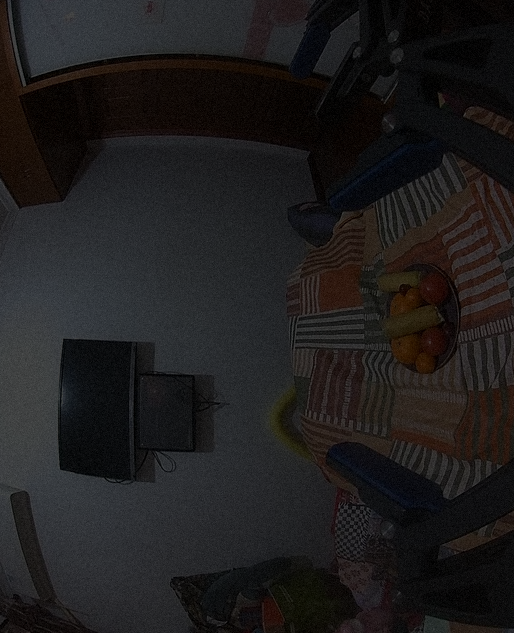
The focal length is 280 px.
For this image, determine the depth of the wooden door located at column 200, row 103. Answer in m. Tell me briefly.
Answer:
I'd say 1.63 m.
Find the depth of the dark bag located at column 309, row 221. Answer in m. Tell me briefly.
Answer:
I'd say 1.63 m.
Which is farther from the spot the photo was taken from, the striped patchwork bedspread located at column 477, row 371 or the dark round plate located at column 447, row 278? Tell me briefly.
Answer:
I think the dark round plate.
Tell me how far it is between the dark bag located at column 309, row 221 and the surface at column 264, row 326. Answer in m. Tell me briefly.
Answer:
Estimated: 0.70 m.
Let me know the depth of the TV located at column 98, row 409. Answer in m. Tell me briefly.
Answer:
It's about 1.20 m away.
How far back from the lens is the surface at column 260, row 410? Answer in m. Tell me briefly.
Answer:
1.45 m from the camera.
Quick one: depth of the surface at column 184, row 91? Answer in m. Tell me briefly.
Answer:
1.50 m, roughly.
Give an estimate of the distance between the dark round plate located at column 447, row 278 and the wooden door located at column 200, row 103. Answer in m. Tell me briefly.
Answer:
It's about 2.12 m.
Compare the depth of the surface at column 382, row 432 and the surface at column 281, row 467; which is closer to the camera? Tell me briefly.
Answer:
The surface at column 382, row 432 is closer.
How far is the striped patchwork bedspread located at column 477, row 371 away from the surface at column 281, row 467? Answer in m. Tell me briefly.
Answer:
I'd say 1.31 m.
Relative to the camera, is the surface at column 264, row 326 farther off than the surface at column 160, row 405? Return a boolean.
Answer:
true
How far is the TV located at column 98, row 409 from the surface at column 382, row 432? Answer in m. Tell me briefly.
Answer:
About 1.29 m, straight-line.
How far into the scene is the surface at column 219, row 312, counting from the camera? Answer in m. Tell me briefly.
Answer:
1.58 m or so.
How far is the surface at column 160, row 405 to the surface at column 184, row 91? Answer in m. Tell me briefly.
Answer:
I get 2.11 m.
